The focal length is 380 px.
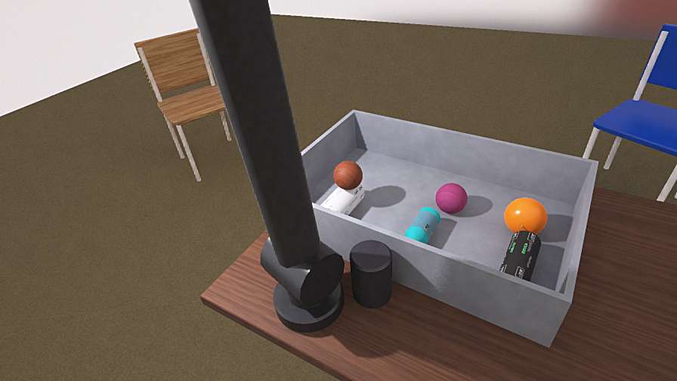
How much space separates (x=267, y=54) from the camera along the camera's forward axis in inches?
15.54

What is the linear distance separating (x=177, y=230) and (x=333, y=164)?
153.4 centimetres

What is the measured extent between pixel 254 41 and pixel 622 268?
773 mm

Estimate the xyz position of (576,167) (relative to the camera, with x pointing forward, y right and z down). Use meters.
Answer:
(0.816, 0.512, -0.050)

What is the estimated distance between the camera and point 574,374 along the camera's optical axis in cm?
57.8

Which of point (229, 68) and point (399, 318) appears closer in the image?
point (229, 68)

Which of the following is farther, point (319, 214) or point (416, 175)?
point (416, 175)

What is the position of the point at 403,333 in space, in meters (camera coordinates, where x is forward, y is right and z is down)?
(0.653, 0.113, 0.247)

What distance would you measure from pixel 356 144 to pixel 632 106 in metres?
1.799

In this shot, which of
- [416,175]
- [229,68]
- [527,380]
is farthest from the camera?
[416,175]

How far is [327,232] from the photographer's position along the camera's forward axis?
0.772m

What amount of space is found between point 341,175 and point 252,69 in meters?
0.460

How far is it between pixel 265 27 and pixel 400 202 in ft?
2.013

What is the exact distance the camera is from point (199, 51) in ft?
8.460

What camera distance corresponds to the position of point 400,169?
1.026 metres

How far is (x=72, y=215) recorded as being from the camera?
7.918 feet

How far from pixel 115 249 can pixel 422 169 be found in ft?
6.224

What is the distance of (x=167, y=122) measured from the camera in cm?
266.9

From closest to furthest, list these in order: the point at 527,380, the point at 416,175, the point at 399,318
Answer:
the point at 527,380 < the point at 399,318 < the point at 416,175

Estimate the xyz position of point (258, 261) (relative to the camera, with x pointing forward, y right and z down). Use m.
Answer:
(0.810, -0.172, 0.151)

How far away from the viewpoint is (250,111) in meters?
0.420

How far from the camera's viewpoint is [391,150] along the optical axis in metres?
1.066

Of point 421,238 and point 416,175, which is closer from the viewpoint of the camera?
point 421,238
